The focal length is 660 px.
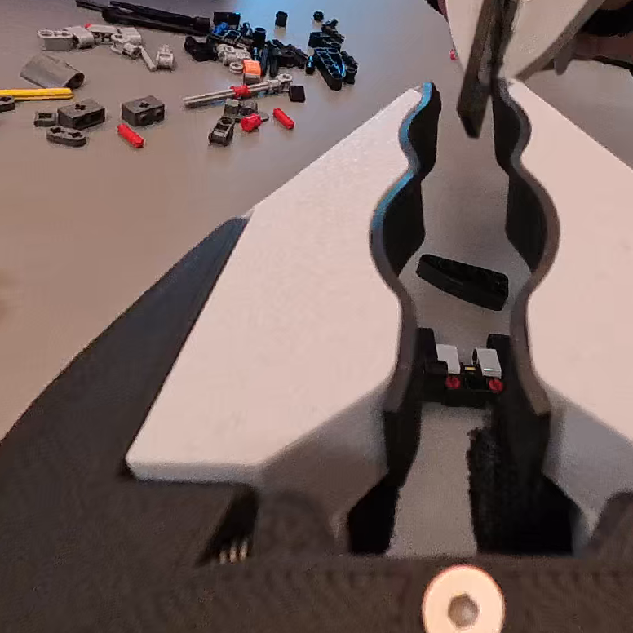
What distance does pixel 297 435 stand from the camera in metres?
0.07

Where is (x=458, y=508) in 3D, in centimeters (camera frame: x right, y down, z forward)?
(4.5, 5.6, 21.6)

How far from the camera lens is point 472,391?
233 millimetres

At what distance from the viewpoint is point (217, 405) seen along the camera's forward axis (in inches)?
3.03

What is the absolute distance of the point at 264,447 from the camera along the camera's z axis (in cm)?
7.2

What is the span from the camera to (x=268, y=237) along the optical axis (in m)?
0.09

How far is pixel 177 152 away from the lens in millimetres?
314

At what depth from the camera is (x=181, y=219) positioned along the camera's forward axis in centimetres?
28.5

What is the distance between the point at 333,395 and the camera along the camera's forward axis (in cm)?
7.5

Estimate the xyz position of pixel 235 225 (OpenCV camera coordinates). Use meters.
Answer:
(-0.011, -0.014, 0.098)

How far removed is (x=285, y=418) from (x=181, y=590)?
0.060ft

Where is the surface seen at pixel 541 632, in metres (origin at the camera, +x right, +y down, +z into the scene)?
(0.017, 0.022, 0.052)

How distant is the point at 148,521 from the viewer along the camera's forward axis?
0.07 meters
